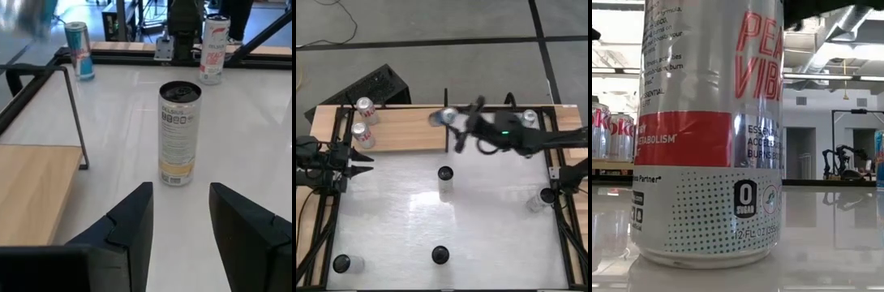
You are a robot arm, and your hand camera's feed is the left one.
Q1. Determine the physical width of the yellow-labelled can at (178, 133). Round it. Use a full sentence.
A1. Width-wise, the yellow-labelled can at (178, 133) comes in at 5 cm.

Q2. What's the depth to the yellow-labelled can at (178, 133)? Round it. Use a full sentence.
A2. In this image, the depth of the yellow-labelled can at (178, 133) is roughly 35 cm.

